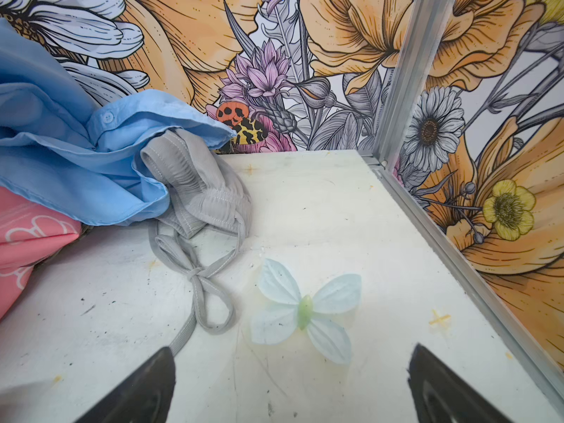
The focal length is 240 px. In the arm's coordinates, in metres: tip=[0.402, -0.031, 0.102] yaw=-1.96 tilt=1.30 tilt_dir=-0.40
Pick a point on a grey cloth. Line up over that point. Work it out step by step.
Grey cloth: at (208, 191)
Where the gripper would land: (283, 417)
Offset right in the picture ≈ -0.083 m
Offset up in the picture ≈ 0.167 m
Picture right, in the arm's axes = (cos(yaw), sin(yaw)) = (cos(-1.96), sin(-1.96)) = (-0.379, -0.925)
Picture up, in the arm's axes = (-sin(yaw), cos(yaw)) = (0.925, -0.379)
Move = offset right × picture right + offset up × picture up = -0.083 × (-0.379, -0.925) + 0.167 × (0.925, -0.379) = (0.186, 0.013) m
Goal = tip + move = (0.402, -0.031) + (0.186, 0.013) = (0.588, -0.018) m
Length of the move = √(0.186² + 0.013²) = 0.186 m
Already lined up (within 0.02 m)? 0.186 ≥ 0.02, so no
